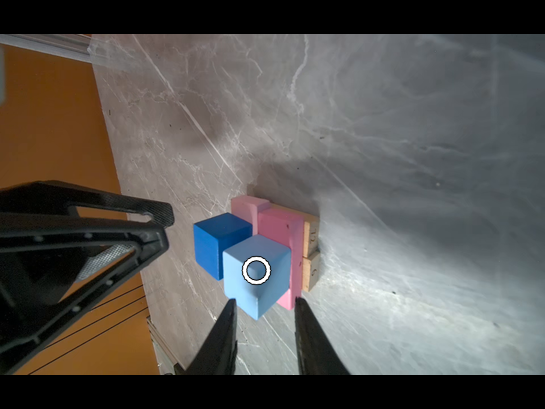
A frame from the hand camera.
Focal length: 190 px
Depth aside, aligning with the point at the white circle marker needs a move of 0.4 cm to the left and 1.3 cm up.
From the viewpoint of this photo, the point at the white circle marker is 9.9 cm away.
